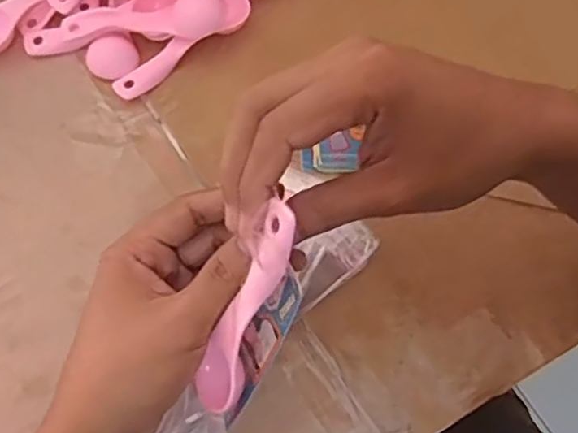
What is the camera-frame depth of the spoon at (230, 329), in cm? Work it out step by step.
Edges: (288, 205), (208, 411)
Actual size parallel to the image plane: about 10.1 cm
Size in the image = sqrt((288 - 208)^2 + (411 - 205)^2) = 221 px
Focal length: about 640 px
Depth = focal length * actual size / size in the image = 640 * 10.1 / 221 = 29.2 cm
